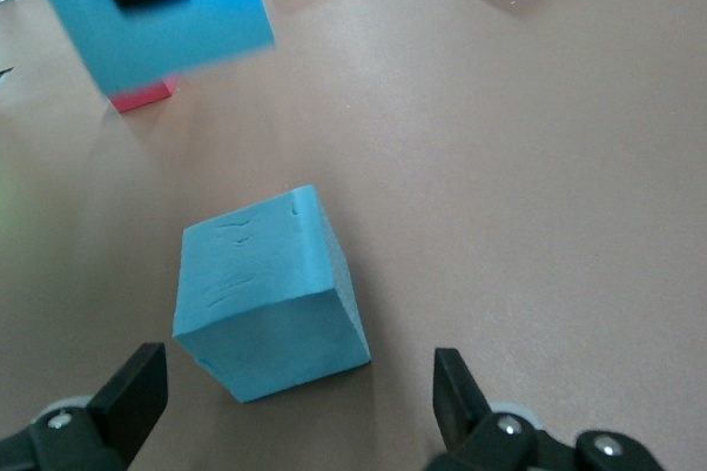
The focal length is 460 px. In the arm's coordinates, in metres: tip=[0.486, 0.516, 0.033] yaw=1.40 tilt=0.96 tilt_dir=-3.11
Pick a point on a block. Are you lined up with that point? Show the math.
Block: pixel (267, 317)
Going straight down, the gripper lands at: (336, 402)
Offset right in the image ≈ -0.011 m
Offset up in the image ≈ 0.012 m
Image right, in the arm's axes = (cos(yaw), sin(yaw)) = (cos(1.40), sin(1.40)) = (0.170, 0.985)
Image up, in the arm's axes = (-sin(yaw), cos(yaw)) = (-0.985, 0.170)
Move = offset right × image right + offset up × image up = -0.011 × (0.170, 0.985) + 0.012 × (-0.985, 0.170) = (-0.014, -0.009) m
Target = tip + move = (0.486, 0.516) + (-0.014, -0.009) = (0.472, 0.507) m
Distance to move = √((-0.014)² + (-0.009)²) = 0.017 m
Lined up (within 0.02 m)? 0.017 < 0.02, so yes
